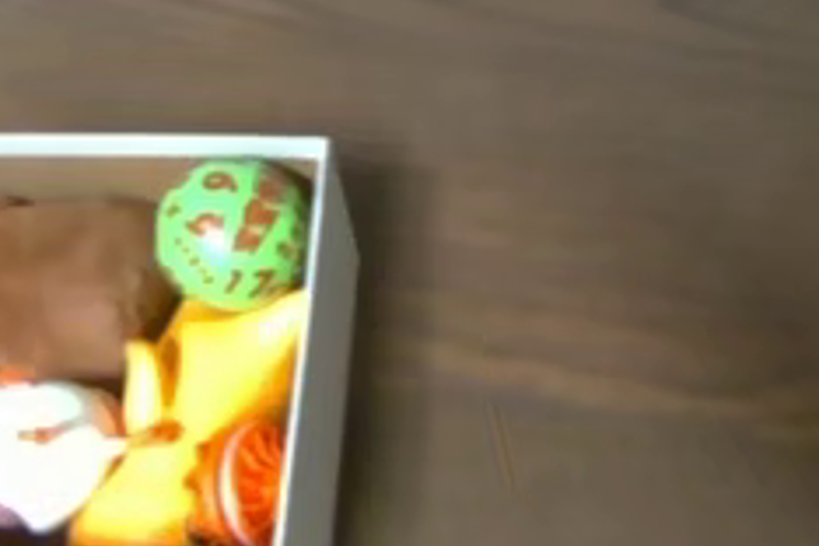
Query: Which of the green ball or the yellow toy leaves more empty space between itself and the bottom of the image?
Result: the green ball
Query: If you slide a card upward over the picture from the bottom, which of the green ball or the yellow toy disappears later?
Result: the green ball
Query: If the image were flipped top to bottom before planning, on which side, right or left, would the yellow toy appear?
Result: left
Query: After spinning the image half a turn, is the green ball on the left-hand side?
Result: no
